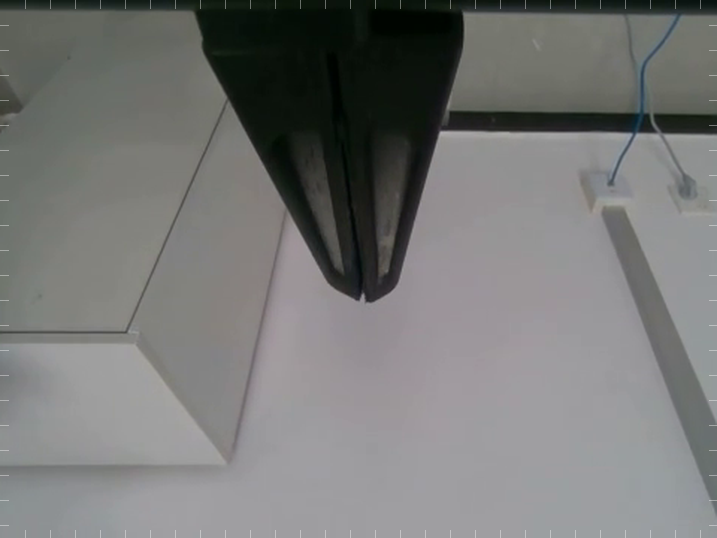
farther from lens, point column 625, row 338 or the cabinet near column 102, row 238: point column 625, row 338
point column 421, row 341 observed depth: 72.1 centimeters
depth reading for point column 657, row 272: 76.6 centimeters
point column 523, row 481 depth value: 58.5 centimeters
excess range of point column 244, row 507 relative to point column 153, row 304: 16.1 centimeters
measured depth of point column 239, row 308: 65.6 centimeters
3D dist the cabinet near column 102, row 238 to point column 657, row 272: 78.0 centimeters
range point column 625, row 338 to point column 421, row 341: 30.0 centimeters
